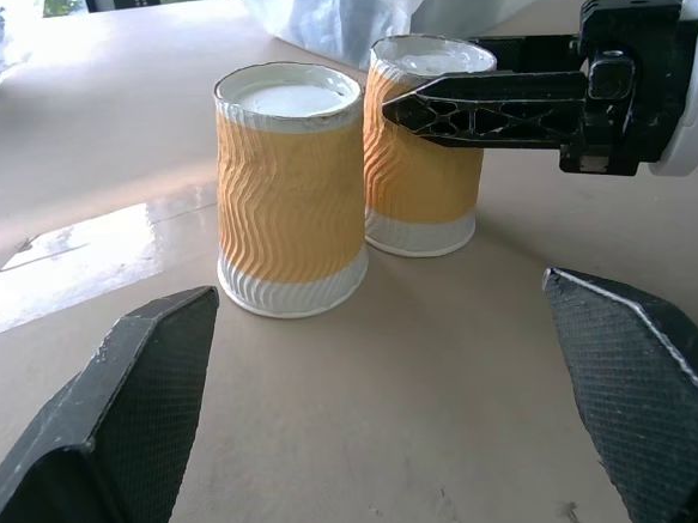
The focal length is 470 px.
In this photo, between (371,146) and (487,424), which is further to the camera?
(371,146)

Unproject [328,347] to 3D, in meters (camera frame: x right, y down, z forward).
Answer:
(-0.008, 0.035, 0.190)

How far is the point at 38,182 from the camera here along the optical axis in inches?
10.88

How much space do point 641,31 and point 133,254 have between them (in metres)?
0.225

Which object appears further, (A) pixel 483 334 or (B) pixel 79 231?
(B) pixel 79 231

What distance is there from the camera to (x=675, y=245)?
0.247 m

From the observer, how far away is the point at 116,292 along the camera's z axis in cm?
20.9

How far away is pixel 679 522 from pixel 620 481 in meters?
0.013

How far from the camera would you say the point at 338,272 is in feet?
0.669

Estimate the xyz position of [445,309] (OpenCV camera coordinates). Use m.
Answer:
(0.043, 0.021, 0.208)

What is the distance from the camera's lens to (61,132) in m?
0.327

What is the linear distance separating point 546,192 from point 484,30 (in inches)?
12.81

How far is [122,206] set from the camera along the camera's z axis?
260 millimetres

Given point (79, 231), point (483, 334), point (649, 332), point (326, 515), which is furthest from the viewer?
point (79, 231)

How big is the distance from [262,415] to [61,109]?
31.7 centimetres

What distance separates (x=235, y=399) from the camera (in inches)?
6.69

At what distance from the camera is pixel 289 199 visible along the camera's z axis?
17.7 cm

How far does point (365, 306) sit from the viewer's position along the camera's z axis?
208 mm

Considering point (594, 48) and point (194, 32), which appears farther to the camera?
point (194, 32)

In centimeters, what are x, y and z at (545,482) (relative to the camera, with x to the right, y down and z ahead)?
(6.3, 7.2, 15.0)

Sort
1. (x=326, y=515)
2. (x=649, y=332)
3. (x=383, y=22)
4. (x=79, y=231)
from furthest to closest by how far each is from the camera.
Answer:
1. (x=383, y=22)
2. (x=79, y=231)
3. (x=326, y=515)
4. (x=649, y=332)

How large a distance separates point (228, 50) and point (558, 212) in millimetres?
349

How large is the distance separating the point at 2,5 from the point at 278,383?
33.5 cm
